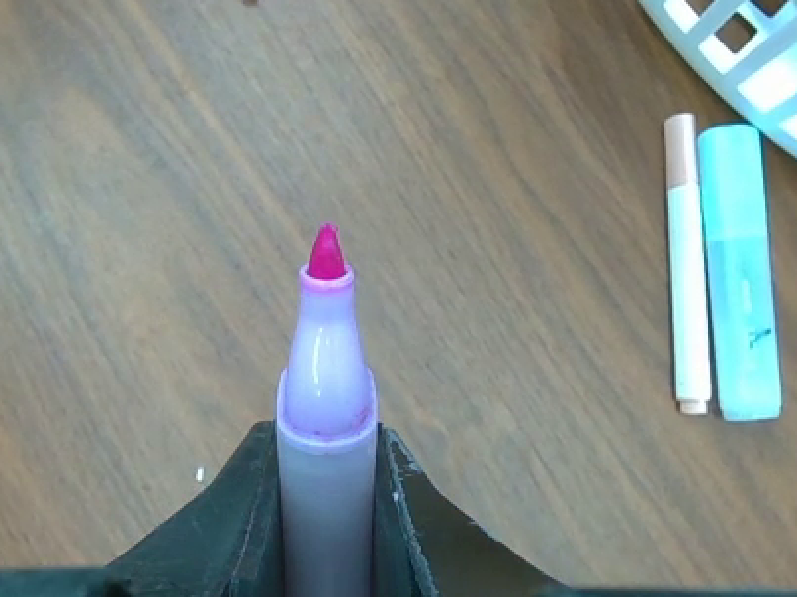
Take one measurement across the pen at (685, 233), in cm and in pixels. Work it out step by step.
Physical span ≈ 12.1 cm
Edge pixels: (680, 115), (694, 414)
Span in the image = √((694 - 680)² + (414 - 115)²) = 299 px
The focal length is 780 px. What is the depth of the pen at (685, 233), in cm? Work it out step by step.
Distance = focal length · physical span / span in the image = 780 · 12.1 / 299 = 31.6 cm
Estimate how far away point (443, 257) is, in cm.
32.4
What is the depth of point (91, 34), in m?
0.333
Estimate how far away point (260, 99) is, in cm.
33.0
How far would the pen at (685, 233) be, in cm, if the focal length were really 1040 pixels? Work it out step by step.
Distance = focal length · physical span / span in the image = 1040 · 12.1 / 299 = 42.1 cm
